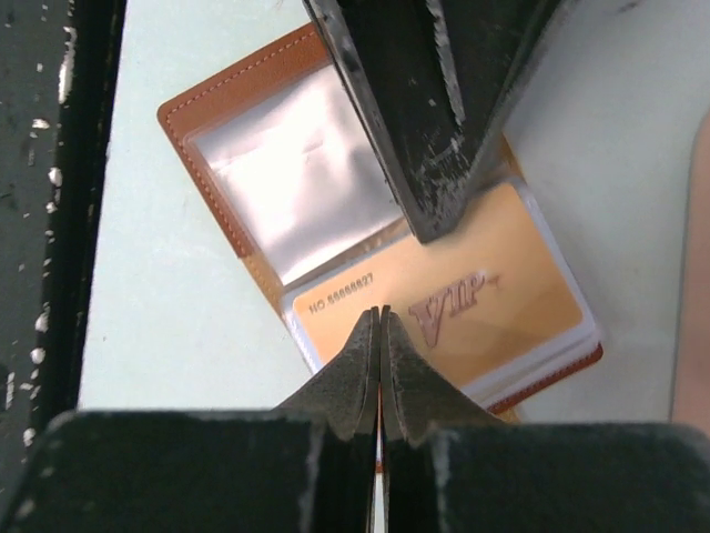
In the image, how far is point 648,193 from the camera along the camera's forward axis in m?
0.17

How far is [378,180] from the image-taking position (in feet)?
0.54

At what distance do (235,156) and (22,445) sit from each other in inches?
5.47

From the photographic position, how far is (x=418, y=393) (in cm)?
8.4

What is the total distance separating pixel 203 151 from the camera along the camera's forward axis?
0.17 meters

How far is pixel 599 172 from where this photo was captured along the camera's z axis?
172 mm

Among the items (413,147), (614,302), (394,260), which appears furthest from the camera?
(614,302)

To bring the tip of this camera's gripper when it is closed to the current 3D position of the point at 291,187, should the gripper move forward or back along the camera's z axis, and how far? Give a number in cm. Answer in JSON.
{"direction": "forward", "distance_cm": 2.1}

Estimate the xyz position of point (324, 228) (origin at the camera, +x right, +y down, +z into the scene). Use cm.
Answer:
(-1.0, -1.3, 17.0)

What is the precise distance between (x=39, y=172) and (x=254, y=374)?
10.4 cm

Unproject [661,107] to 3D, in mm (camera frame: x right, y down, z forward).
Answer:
(113, -59, 168)

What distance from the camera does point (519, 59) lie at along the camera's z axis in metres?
0.12

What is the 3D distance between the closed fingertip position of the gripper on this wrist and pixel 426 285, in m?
0.02

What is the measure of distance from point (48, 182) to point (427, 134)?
5.25 inches

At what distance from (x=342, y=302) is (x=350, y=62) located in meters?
0.08

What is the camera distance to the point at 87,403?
18.9 centimetres

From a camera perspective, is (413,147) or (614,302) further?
(614,302)

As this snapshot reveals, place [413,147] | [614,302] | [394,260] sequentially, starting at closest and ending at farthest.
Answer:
[413,147] → [394,260] → [614,302]

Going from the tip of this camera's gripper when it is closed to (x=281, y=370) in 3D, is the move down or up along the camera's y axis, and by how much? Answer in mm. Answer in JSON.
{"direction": "down", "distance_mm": 23}

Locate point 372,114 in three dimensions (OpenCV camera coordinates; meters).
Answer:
(0.005, -0.038, 0.121)

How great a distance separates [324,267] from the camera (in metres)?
0.17

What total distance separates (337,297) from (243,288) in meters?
0.04

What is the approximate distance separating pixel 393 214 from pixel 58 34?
0.13 metres

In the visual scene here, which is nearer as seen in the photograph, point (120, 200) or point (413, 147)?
point (413, 147)

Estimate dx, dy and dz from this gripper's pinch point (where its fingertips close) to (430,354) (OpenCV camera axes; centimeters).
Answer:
(1.8, 1.3, 1.4)

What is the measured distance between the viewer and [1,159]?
170 mm

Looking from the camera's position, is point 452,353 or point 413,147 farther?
point 452,353
